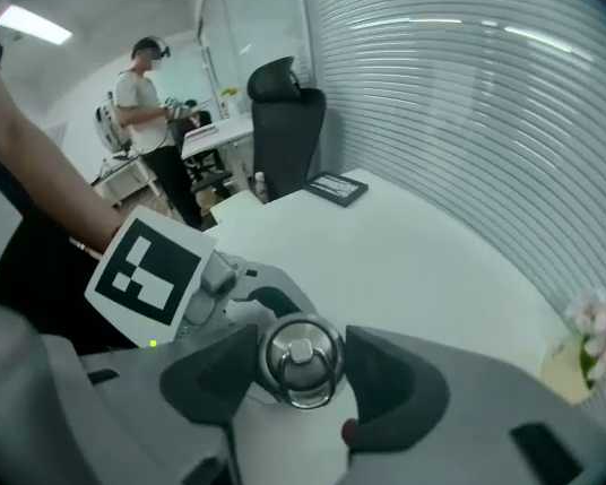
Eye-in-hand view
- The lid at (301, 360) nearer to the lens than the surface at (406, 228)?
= Yes.
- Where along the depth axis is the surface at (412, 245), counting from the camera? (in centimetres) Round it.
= 30
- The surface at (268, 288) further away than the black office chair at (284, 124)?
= No.
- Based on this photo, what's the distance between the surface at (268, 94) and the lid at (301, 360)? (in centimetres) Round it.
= 84
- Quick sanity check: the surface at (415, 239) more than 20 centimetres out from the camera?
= Yes.
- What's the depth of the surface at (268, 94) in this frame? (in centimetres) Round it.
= 56
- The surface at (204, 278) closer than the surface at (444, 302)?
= Yes.
